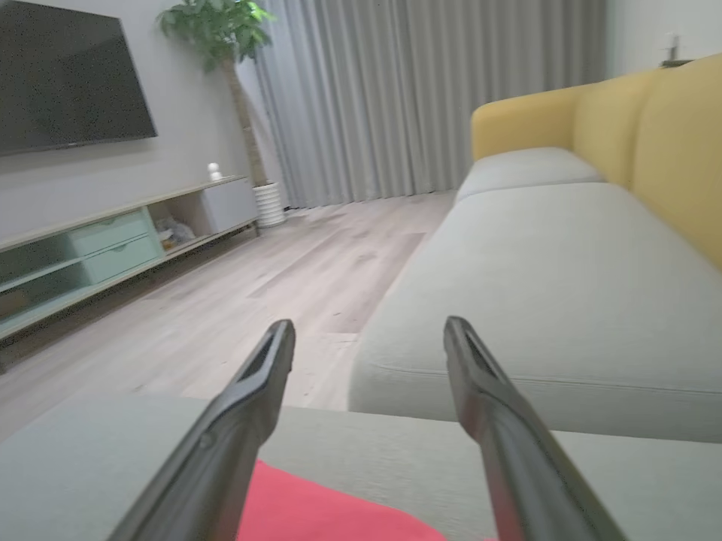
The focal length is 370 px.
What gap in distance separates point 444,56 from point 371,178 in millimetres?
1173

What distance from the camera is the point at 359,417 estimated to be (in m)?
0.392

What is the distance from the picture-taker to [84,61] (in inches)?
84.46

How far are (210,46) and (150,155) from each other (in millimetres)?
960

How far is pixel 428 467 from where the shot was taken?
29.3 centimetres

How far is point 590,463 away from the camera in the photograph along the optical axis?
0.898ft

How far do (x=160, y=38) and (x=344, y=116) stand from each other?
1.558m

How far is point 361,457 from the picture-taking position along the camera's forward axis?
1.040 ft

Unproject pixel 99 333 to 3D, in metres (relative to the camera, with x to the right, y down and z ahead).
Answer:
(-1.242, 0.298, 1.728)

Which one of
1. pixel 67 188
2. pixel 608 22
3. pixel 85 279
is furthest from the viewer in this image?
pixel 608 22

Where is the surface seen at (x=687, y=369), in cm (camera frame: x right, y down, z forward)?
(35.2, 10.6, 37.8)

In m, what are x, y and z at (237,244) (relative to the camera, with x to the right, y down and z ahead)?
(-0.978, -0.202, 2.960)

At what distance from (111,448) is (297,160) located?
378.5 centimetres

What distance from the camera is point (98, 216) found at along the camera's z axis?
6.167ft

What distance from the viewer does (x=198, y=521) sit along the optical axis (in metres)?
0.055

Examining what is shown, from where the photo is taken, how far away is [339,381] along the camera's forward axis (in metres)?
1.043

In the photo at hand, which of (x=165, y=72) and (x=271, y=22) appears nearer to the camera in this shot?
(x=165, y=72)

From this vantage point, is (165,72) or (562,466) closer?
(562,466)

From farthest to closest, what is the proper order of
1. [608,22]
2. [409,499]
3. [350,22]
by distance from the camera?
[350,22]
[608,22]
[409,499]

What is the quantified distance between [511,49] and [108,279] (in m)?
3.219

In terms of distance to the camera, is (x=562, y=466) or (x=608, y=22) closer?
(x=562, y=466)

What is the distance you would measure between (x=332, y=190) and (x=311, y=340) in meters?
2.806

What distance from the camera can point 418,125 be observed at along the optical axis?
11.149 feet
